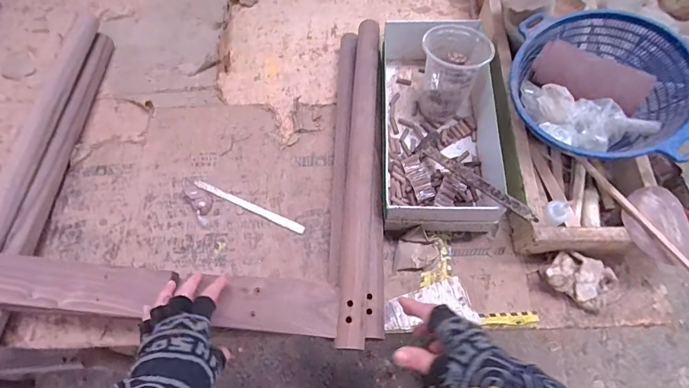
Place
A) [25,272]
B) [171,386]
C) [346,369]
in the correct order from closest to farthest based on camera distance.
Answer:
[171,386]
[25,272]
[346,369]

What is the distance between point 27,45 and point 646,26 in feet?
3.703

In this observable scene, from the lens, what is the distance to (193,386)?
0.400 metres

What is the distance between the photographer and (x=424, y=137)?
688mm

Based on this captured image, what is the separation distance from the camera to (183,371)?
0.398m

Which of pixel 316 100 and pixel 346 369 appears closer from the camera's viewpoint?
pixel 316 100

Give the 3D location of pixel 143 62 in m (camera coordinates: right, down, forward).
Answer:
(-0.410, -0.267, 0.790)

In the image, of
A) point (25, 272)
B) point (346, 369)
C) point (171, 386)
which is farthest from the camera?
point (346, 369)

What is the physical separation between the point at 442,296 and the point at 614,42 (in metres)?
0.512

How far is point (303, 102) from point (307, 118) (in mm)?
39

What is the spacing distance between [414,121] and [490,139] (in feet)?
0.484

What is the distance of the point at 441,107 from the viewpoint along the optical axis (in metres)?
0.687

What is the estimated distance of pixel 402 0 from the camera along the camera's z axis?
836 mm

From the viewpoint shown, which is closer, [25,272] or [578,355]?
[25,272]

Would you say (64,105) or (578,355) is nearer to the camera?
(64,105)

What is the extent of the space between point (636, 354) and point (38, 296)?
162.8 cm

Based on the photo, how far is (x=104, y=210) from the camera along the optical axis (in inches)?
26.44

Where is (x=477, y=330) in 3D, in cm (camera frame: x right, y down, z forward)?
(14.6, 15.0, 42.7)

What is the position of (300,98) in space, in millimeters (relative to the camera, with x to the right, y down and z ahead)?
(-84, -184, 751)

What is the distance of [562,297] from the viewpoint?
0.600m

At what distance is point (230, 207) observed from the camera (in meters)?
0.667

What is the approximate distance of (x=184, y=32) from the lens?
0.810m

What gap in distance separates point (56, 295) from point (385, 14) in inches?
30.22
